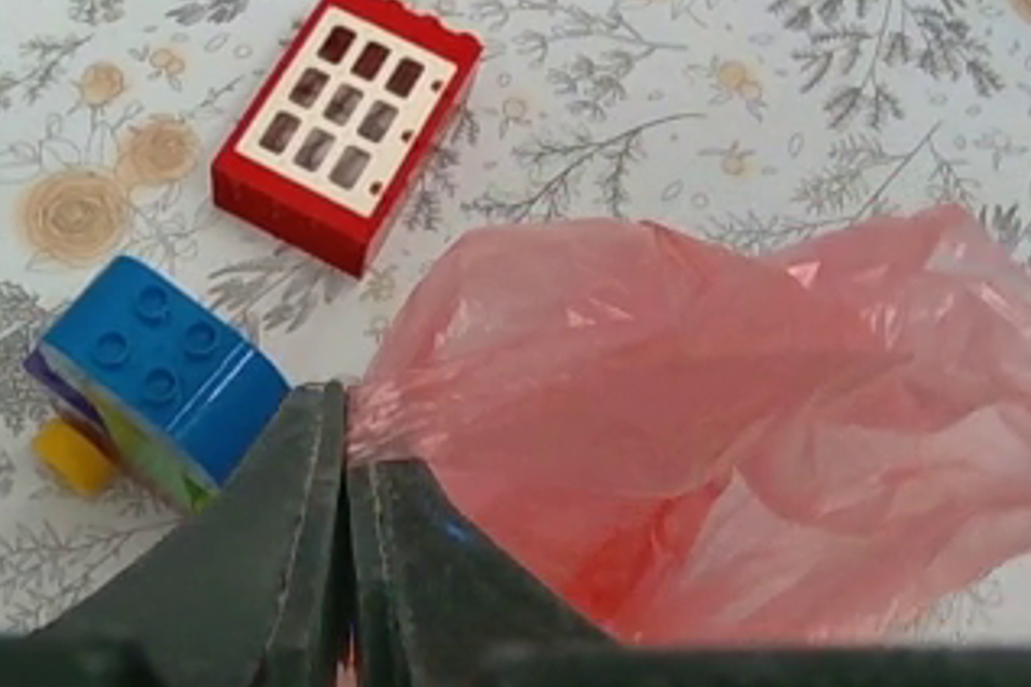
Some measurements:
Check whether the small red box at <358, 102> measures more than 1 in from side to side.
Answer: Yes
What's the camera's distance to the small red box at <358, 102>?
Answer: About 18.4 in
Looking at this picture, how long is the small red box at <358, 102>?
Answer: About 3.9 in
